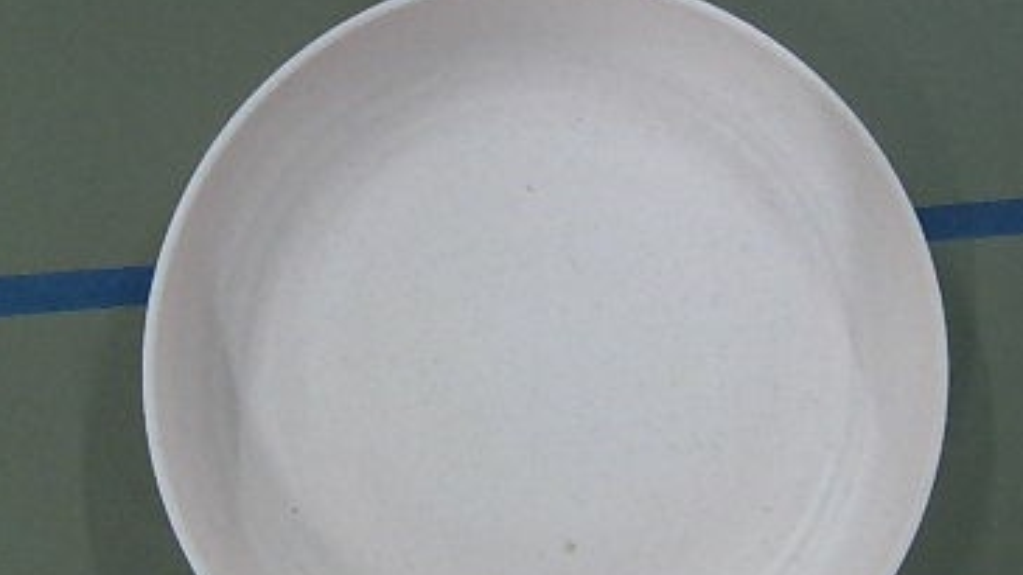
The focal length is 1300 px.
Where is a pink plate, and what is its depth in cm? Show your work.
Location: (542, 374)
Endpoints: (144, 374), (945, 374)
Size in pixels = 945 - 144 = 801 px
Actual size ~ 20.3 cm
Depth = focal length * actual size / size in pixels = 1300 * 20.3 / 801 = 32.9 cm
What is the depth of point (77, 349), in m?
0.334
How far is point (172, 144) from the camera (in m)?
0.339
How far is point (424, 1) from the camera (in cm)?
32.6
